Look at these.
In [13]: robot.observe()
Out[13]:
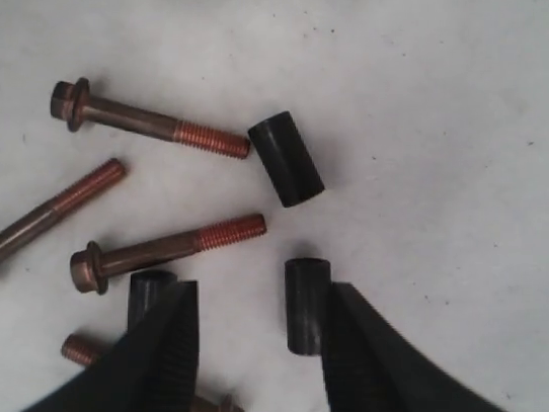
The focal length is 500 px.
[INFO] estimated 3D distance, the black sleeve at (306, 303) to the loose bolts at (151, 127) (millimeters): 85
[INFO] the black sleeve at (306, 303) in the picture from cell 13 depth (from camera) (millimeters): 181
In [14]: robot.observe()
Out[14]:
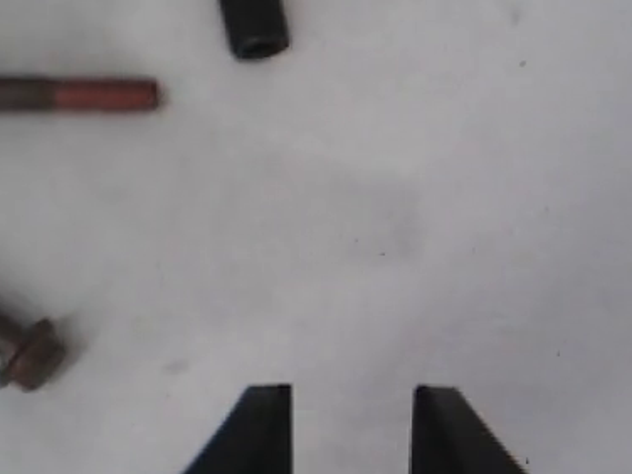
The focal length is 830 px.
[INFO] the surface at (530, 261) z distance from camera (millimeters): 260
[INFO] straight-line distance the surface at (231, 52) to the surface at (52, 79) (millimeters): 55
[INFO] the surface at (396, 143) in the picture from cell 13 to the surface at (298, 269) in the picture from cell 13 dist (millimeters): 66
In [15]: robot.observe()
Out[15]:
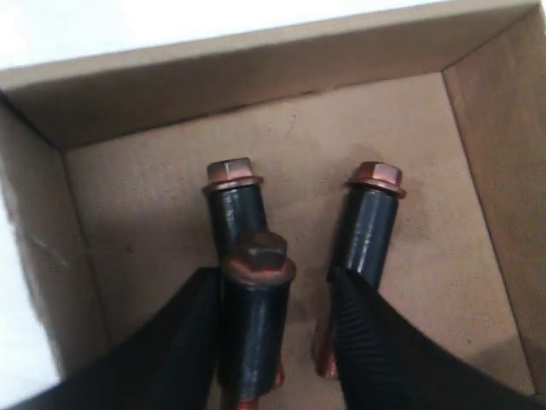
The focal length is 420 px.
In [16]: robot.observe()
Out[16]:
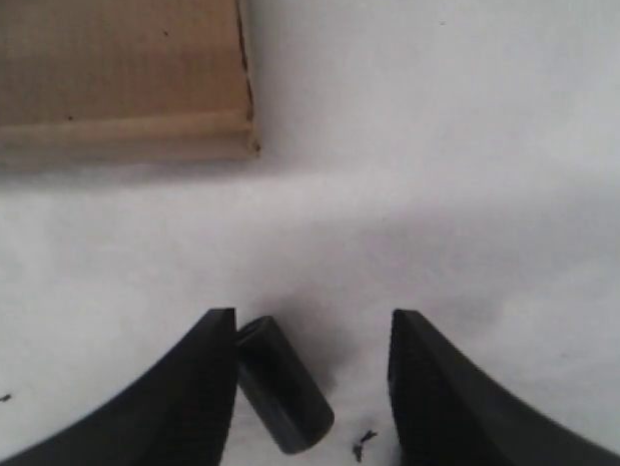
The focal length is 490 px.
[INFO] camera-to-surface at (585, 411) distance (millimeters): 159
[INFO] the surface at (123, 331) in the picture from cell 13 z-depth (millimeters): 196
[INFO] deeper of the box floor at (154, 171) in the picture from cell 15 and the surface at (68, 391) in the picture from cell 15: box floor at (154, 171) in the picture from cell 15
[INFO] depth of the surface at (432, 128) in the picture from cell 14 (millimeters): 265
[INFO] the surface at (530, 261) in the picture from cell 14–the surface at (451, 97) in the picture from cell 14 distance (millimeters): 58
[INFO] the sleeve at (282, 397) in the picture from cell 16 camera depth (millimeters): 129
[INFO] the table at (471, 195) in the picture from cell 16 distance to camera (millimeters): 155
